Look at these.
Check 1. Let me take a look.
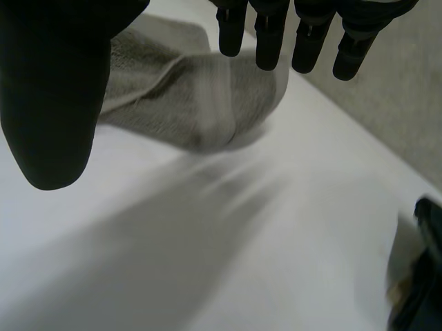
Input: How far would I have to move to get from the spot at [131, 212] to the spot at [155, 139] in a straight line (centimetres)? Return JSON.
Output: {"estimate_cm": 9.1}
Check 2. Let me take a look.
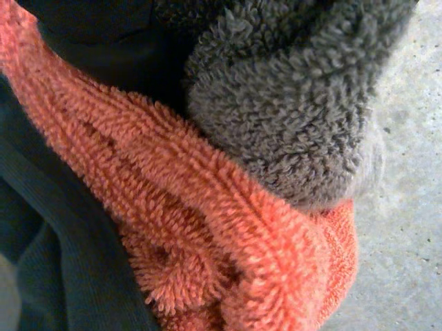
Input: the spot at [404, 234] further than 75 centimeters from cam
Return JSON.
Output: {"estimate": false}
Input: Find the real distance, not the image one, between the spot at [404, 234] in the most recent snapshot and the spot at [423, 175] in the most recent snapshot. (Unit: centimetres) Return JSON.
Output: {"estimate_cm": 11.9}
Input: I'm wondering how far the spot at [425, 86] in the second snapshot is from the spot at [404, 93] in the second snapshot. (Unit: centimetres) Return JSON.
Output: {"estimate_cm": 3.4}
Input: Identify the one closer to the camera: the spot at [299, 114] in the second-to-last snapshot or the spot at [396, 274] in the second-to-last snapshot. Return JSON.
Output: {"estimate": "spot at [396, 274] in the second-to-last snapshot"}
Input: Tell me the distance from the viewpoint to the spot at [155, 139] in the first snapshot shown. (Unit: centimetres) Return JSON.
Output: {"estimate_cm": 26.3}
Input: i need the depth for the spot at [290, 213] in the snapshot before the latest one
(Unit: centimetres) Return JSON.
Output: {"estimate_cm": 27.3}
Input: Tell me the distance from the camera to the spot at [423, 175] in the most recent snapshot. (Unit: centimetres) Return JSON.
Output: {"estimate_cm": 50.1}
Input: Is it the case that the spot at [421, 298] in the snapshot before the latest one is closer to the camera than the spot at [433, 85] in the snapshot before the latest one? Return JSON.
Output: {"estimate": true}
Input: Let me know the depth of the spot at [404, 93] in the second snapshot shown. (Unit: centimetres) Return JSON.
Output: {"estimate_cm": 48.9}
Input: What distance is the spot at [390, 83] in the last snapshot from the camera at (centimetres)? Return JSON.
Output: {"estimate_cm": 49.2}
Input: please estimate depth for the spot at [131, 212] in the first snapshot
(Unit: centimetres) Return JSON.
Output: {"estimate_cm": 19.4}
